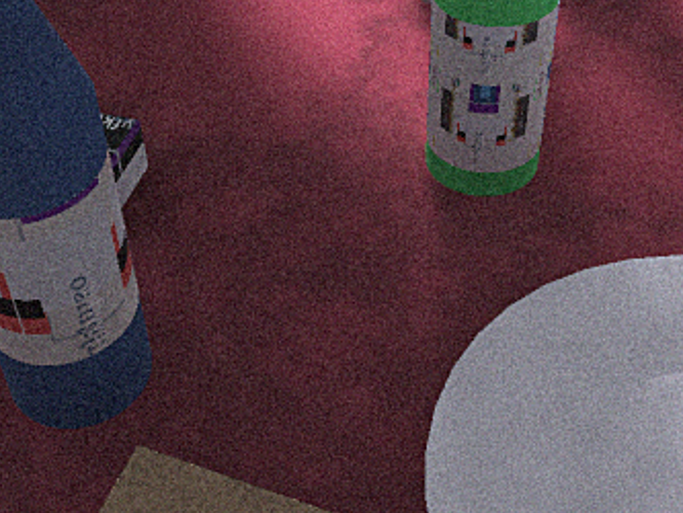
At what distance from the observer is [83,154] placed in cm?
33.4

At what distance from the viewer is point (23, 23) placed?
0.30m

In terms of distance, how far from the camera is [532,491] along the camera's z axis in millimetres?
387

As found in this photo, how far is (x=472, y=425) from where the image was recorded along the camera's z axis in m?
0.40

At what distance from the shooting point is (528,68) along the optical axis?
0.46 metres

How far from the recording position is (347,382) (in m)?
0.43
